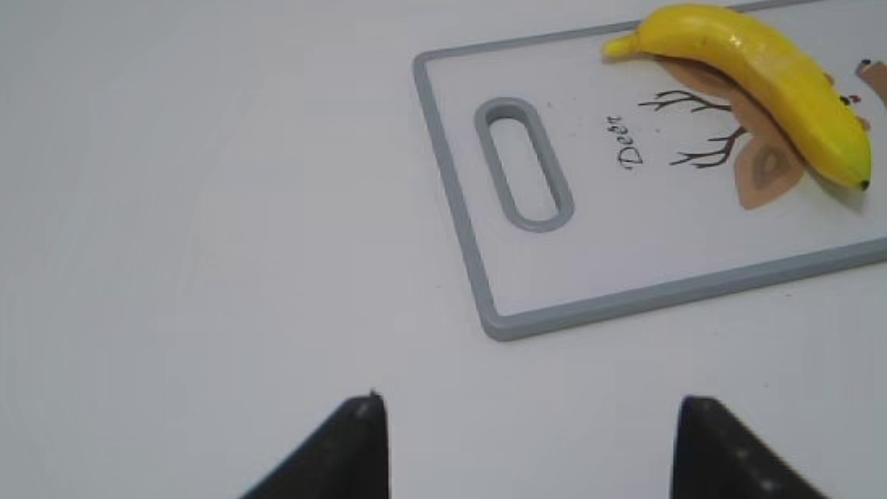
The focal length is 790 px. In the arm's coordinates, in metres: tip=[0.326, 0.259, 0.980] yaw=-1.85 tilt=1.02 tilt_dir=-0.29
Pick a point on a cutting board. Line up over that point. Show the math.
Cutting board: pixel (530, 303)
Where the gripper would land: below the image
Gap right in the image: about 0.011 m
Gap up in the image: about 0.177 m
Image right, in the arm's axes = (cos(yaw), sin(yaw)) = (cos(-1.85), sin(-1.85)) = (-0.276, -0.961)
Image up, in the arm's axes = (-sin(yaw), cos(yaw)) = (0.961, -0.276)
Move = gap right * image right + gap up * image up = 0.011 * (-0.276, -0.961) + 0.177 * (0.961, -0.276) = (0.167, -0.059) m
Goal = tip + move = (0.326, 0.259) + (0.167, -0.059) = (0.493, 0.200) m
Length of the move = sqrt(0.167^2 + (-0.059)^2) = 0.177 m
Lined up before the move (within 0.02 m)? 0.177 >= 0.02, so no
